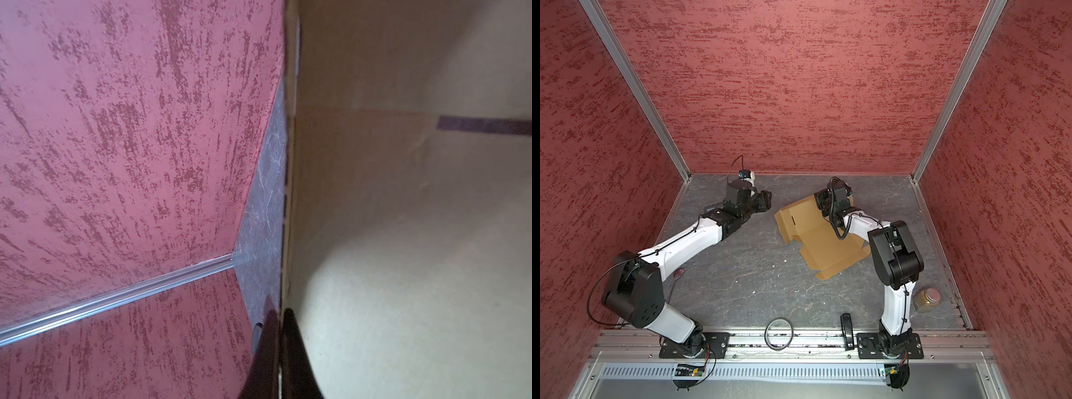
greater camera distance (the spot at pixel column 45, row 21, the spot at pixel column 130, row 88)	spot at pixel column 130, row 88
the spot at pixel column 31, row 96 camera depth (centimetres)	22.8
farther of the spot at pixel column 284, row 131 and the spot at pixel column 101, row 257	spot at pixel column 101, row 257
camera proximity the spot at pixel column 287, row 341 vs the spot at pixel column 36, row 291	spot at pixel column 287, row 341
